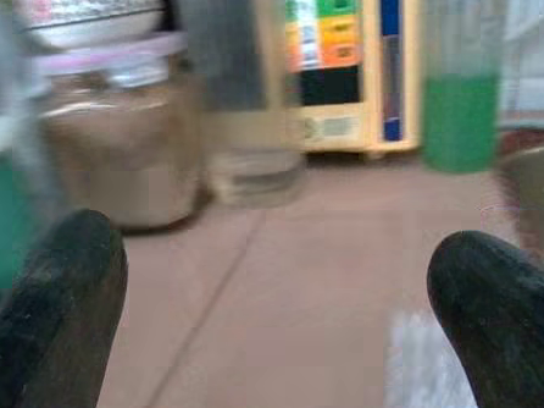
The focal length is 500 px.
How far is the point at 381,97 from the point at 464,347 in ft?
1.259

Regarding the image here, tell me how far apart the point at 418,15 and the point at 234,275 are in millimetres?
263

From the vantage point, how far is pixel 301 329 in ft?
0.918

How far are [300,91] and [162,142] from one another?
14.8 centimetres

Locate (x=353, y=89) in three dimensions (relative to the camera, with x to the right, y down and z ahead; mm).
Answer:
(72, -103, 451)

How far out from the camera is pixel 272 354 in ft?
0.863

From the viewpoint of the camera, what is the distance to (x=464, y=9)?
39.9 centimetres

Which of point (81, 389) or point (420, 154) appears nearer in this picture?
point (81, 389)

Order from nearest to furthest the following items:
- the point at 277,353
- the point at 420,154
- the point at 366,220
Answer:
the point at 277,353 → the point at 366,220 → the point at 420,154

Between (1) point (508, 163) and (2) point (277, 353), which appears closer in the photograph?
(2) point (277, 353)

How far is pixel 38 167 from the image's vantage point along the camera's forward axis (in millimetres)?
418

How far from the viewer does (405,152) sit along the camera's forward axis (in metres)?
0.493

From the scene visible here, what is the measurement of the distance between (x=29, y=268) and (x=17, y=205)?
30.6cm

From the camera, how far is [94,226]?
94 mm

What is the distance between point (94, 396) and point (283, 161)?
36.8cm

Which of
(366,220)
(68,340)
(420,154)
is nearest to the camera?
(68,340)

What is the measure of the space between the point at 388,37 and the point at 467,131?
0.353 ft

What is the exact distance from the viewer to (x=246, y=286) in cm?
32.8

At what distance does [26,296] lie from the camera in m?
0.069

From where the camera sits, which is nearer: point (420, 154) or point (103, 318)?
point (103, 318)

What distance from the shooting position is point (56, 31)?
352 mm

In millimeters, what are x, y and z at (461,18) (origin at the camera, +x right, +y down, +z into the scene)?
(150, -147, 402)

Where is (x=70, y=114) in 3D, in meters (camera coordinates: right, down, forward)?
(-0.156, -0.069, 0.373)
